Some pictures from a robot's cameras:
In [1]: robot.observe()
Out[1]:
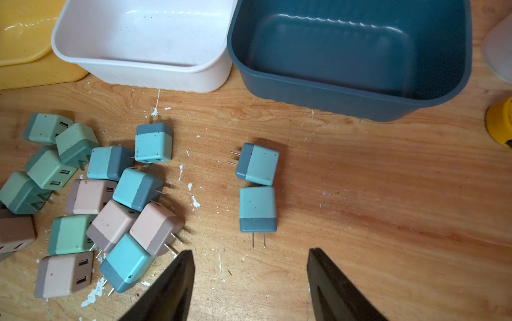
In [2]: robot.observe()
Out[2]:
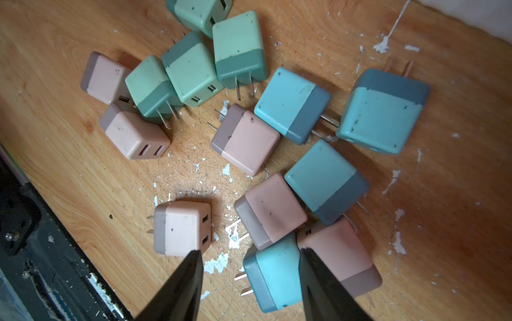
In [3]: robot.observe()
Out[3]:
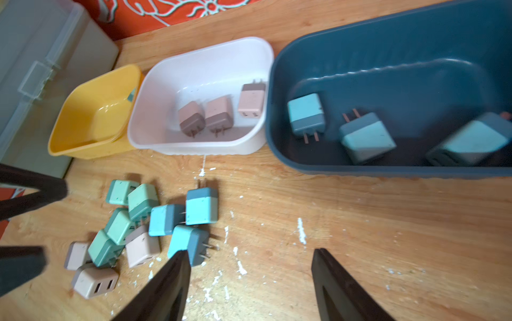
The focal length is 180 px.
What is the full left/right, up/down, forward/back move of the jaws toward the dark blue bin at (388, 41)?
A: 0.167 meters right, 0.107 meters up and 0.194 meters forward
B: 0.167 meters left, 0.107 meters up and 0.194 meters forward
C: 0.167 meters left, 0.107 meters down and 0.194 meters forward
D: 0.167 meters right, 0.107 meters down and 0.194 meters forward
A: 0.167 meters right, 0.107 meters up and 0.194 meters forward

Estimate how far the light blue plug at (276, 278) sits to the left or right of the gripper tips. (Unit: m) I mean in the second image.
0.018 meters right

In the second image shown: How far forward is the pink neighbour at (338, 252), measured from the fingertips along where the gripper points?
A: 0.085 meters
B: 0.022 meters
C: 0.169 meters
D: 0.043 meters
B: 0.022 meters

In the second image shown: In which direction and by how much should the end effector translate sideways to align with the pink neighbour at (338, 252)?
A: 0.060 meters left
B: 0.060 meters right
B: 0.060 meters right

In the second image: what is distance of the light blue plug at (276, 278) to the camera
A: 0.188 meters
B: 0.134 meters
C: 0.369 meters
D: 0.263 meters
B: 0.134 meters

